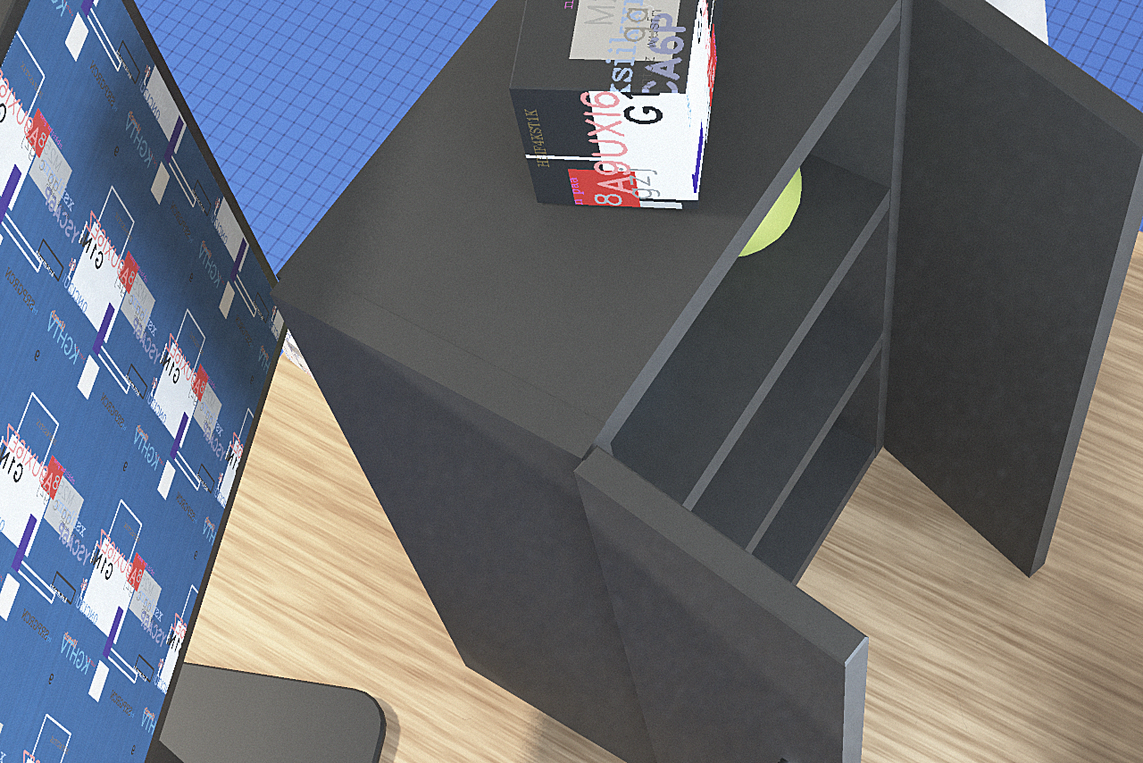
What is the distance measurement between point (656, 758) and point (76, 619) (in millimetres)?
338

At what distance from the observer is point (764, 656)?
672mm

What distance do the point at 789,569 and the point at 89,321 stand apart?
0.483 metres

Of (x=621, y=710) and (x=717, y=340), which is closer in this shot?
(x=717, y=340)

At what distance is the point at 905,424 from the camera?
1090 mm

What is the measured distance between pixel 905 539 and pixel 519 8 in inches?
19.47

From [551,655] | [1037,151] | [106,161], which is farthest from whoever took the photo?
[551,655]

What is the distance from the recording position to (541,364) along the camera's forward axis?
68.6 centimetres

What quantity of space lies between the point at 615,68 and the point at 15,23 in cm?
26.4

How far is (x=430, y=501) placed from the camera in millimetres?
838

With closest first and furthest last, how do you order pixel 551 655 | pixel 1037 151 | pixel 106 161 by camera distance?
pixel 1037 151 < pixel 106 161 < pixel 551 655

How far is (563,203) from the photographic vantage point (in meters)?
0.721

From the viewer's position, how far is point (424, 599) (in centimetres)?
113.9

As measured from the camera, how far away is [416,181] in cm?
73.7

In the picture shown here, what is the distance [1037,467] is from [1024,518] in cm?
6.9

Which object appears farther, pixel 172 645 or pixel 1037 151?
pixel 172 645

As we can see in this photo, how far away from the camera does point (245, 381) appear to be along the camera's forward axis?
101.5cm

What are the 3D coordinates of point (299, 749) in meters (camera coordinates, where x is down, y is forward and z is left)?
(0.231, 1.089, 0.171)

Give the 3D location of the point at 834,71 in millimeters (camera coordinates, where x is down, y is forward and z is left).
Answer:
(-132, 738, -112)

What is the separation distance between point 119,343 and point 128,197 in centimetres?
7.2

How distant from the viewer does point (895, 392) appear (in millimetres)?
1071

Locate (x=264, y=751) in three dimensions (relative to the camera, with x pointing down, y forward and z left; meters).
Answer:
(0.233, 1.092, 0.193)

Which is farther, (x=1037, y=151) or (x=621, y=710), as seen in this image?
(x=621, y=710)
